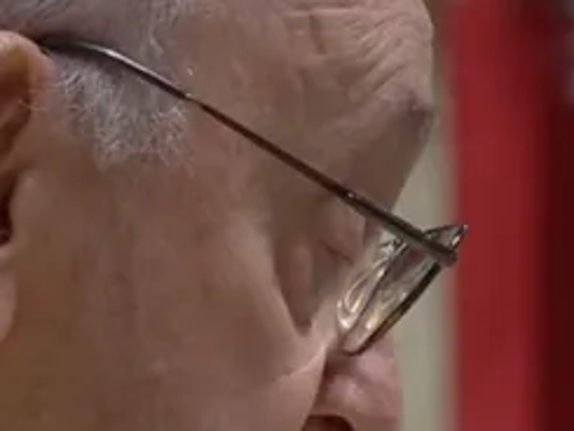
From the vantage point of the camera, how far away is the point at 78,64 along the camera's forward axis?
2.50 meters

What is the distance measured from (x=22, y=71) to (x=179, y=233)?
137 millimetres

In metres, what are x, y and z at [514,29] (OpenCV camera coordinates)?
(0.28, -0.23, 6.72)

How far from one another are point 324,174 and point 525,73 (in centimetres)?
405

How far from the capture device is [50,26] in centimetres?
250

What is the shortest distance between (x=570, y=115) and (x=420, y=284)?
3.76 m

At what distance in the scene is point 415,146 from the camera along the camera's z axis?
9.12ft

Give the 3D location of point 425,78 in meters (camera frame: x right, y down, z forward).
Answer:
(0.07, -0.07, 2.77)

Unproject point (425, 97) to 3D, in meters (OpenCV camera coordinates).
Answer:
(0.07, -0.06, 2.76)

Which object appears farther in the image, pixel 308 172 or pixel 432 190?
pixel 432 190

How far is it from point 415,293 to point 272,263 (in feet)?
0.67

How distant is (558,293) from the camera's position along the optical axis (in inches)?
258

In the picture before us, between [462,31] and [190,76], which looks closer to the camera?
[190,76]

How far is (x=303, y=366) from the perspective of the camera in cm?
269

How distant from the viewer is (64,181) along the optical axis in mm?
2509

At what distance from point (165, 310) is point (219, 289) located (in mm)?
39

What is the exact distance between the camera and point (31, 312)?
2515 millimetres

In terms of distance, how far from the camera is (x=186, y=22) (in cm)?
254

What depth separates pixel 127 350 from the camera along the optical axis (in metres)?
2.54

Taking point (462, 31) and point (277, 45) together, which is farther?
point (462, 31)

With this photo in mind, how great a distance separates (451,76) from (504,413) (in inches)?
19.5
